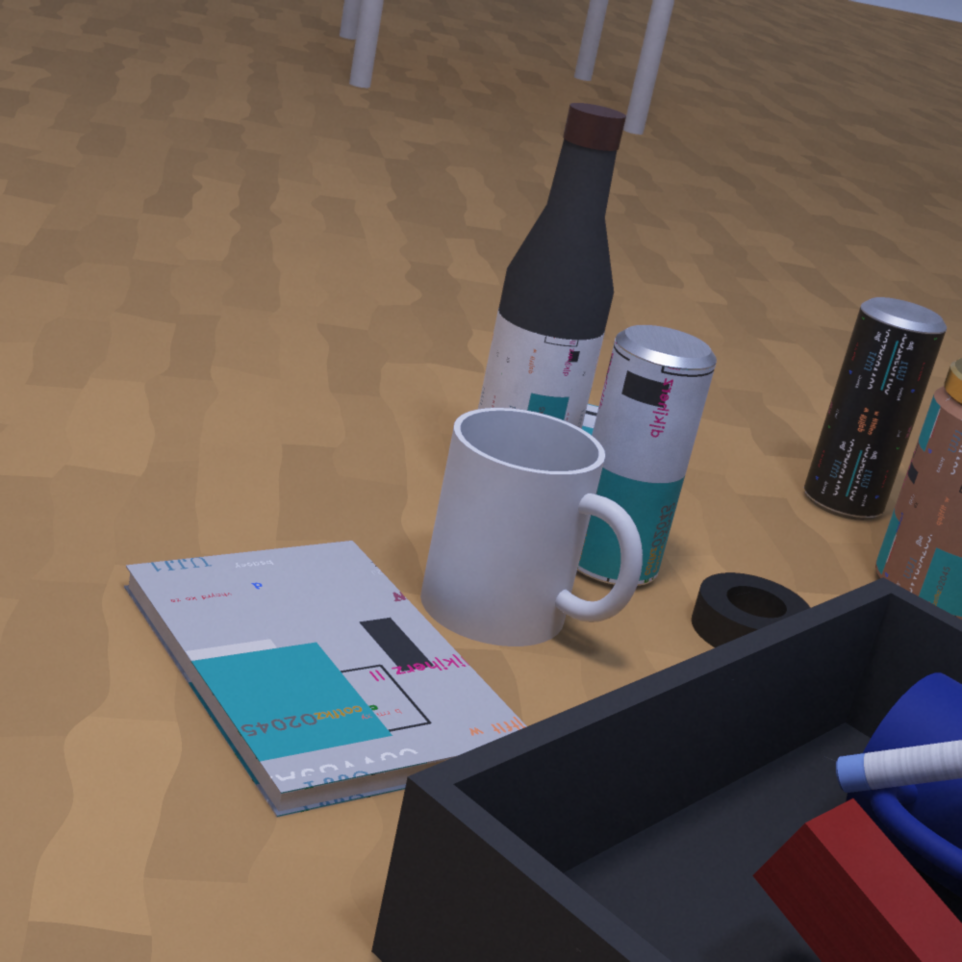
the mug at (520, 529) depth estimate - 0.68 meters
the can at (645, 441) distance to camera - 0.74 meters
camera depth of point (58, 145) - 1.37 meters
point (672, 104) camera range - 2.28 meters
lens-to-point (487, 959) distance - 0.46 meters
